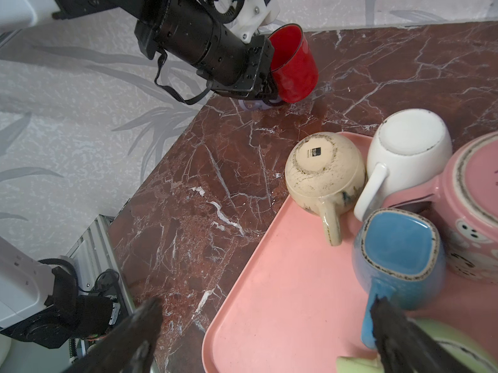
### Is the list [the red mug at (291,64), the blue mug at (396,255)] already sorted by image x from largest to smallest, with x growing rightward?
no

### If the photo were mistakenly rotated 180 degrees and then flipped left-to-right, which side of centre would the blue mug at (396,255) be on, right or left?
right

